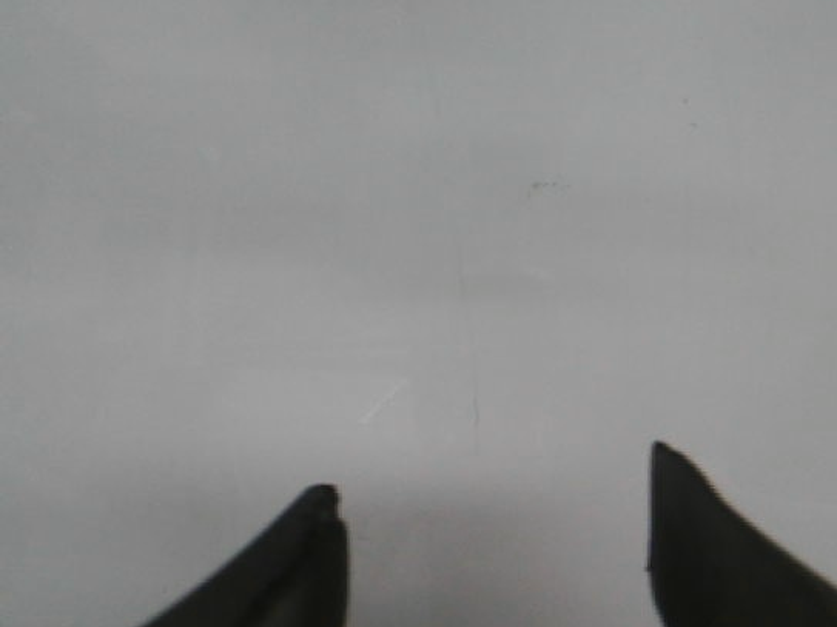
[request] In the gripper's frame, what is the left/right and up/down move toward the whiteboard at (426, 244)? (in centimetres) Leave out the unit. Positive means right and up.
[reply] [-2.7, 0.3]
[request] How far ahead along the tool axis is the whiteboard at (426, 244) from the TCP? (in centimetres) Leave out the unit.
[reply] 16.9
